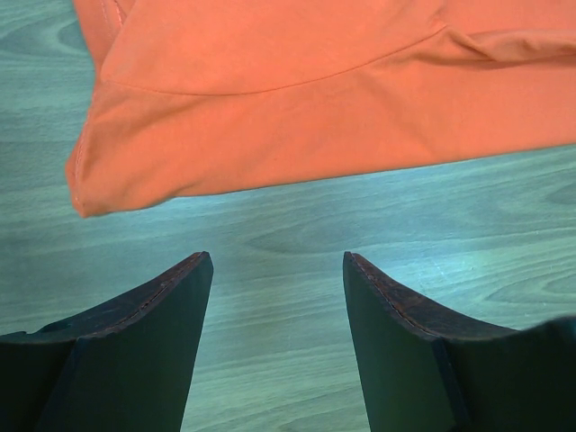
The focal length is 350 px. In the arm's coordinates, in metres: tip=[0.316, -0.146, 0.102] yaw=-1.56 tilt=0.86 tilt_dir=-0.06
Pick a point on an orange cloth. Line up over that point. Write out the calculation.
Orange cloth: pixel (222, 94)
Going straight down, the gripper lands at: (271, 241)
Offset right in the image ≈ -0.029 m
Offset up in the image ≈ 0.091 m
Image right, in the arm's axes = (cos(yaw), sin(yaw)) = (cos(-1.56), sin(-1.56)) = (0.011, -1.000)
Image up, in the arm's axes = (-sin(yaw), cos(yaw)) = (1.000, 0.011)
Move = offset right × image right + offset up × image up = -0.029 × (0.011, -1.000) + 0.091 × (1.000, 0.011) = (0.091, 0.030) m
New position = tip + move = (0.316, -0.146) + (0.091, 0.030) = (0.407, -0.116) m
Length of the move = √(0.091² + 0.030²) = 0.096 m
Lined up already (within 0.02 m)? 0.096 ≥ 0.02, so no
